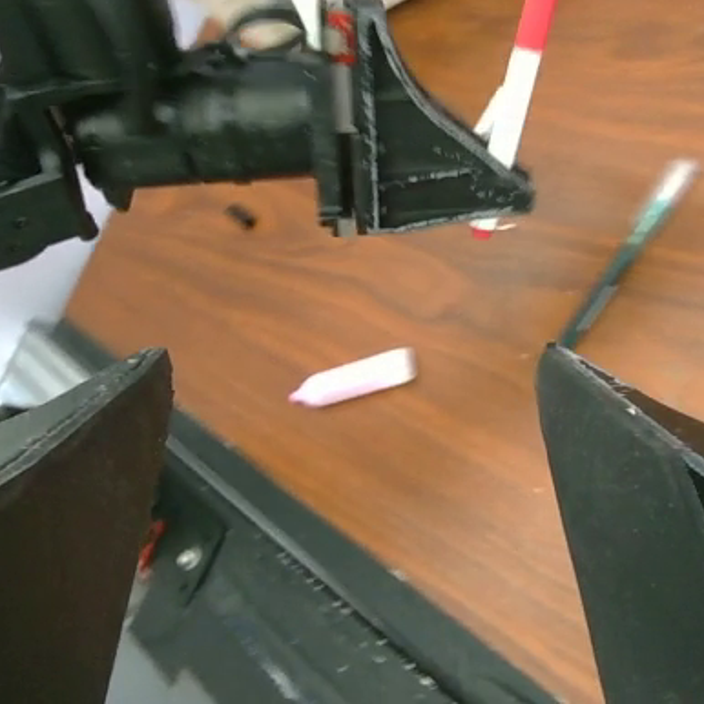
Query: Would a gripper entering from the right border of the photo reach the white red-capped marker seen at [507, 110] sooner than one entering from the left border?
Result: yes
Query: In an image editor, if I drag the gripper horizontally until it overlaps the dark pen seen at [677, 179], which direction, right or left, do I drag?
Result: right
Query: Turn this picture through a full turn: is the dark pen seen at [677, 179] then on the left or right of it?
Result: right
